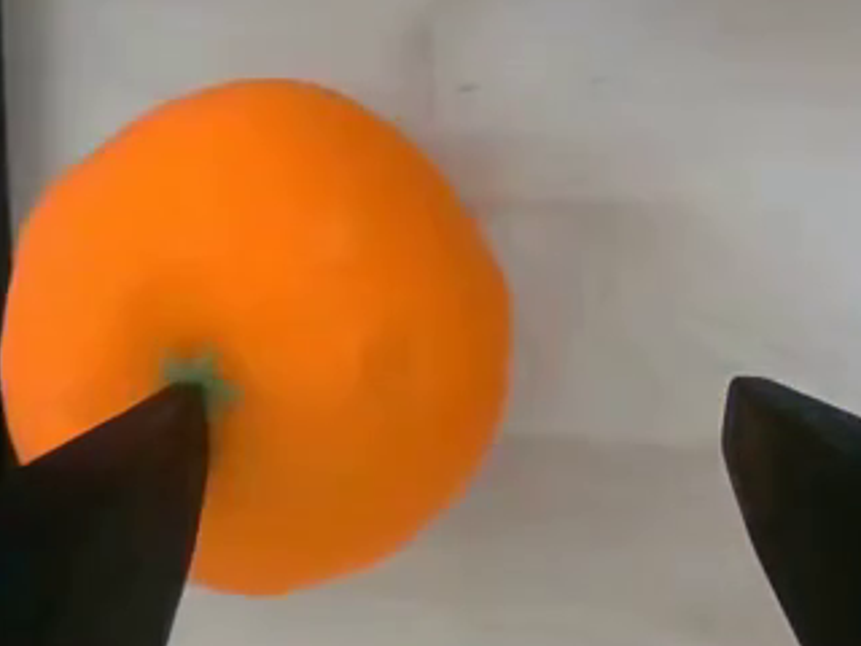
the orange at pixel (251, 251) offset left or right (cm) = 3 left
